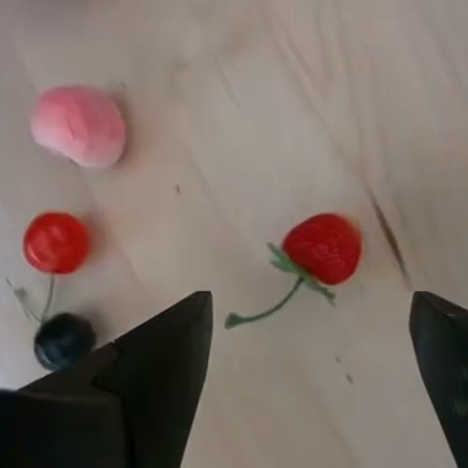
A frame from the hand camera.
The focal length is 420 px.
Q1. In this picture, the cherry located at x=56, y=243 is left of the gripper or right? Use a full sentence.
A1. In the photo, the cherry located at x=56, y=243 is found to the left of the gripper.

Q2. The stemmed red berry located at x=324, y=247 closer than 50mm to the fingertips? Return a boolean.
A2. True

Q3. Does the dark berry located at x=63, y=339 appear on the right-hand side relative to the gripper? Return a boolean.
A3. False

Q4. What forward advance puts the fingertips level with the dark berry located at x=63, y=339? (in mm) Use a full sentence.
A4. Looking down the gripper's axis, the fingertips are behind the dark berry located at x=63, y=339 by 49mm.

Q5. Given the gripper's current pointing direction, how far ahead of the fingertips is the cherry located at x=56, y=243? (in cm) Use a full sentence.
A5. Looking down the gripper's axis, the fingertips are behind the cherry located at x=56, y=243 by 5.8cm.

